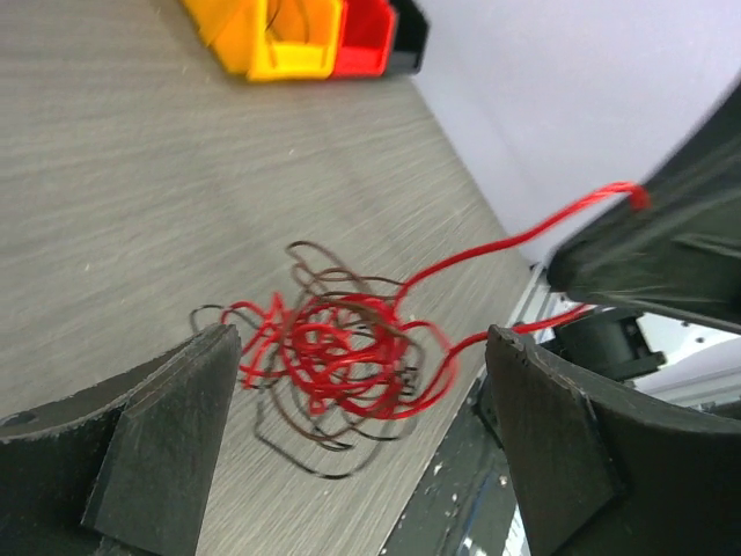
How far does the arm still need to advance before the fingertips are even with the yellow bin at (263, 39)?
303 mm
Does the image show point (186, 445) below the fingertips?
Yes
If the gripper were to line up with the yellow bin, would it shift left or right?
Left
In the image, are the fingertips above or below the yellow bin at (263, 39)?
Below
